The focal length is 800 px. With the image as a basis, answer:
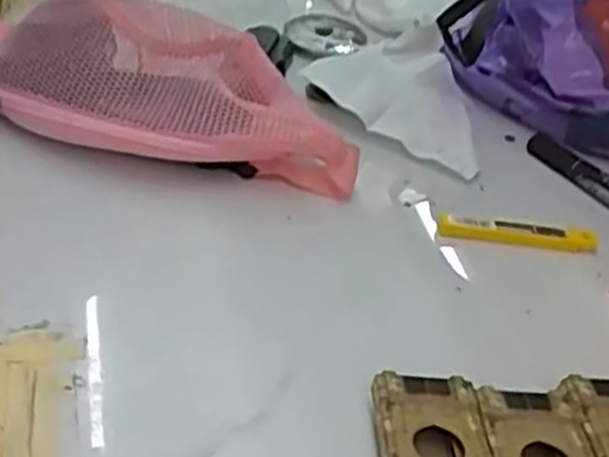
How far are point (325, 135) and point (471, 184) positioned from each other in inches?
4.80

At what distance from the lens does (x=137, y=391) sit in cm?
40.6

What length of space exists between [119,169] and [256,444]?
24.3 cm

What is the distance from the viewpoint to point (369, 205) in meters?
0.584

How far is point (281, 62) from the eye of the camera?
0.718m

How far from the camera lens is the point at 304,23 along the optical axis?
0.803m

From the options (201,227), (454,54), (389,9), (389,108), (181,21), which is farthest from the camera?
(389,9)

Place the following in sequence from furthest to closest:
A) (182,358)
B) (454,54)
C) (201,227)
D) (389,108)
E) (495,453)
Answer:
(454,54)
(389,108)
(201,227)
(182,358)
(495,453)

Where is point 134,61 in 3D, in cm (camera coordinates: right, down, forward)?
(-12.6, -12.1, 59.2)

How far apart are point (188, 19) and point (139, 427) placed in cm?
32.5

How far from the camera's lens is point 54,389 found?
15.65 inches

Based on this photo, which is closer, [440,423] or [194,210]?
[440,423]

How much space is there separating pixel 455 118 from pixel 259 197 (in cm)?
18.9

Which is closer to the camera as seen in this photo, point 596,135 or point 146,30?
point 146,30

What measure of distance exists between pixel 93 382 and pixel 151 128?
0.203 m

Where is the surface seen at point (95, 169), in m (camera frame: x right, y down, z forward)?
(-0.147, -0.041, 0.551)

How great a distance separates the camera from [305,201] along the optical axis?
0.578 metres

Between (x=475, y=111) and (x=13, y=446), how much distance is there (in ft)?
1.557

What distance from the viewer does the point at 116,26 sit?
57.3cm

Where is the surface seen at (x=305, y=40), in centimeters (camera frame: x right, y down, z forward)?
(-0.3, -17.5, 79.5)

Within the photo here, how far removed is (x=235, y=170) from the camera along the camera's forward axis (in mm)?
572

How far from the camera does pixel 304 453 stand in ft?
1.420

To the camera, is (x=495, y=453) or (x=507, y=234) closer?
(x=495, y=453)
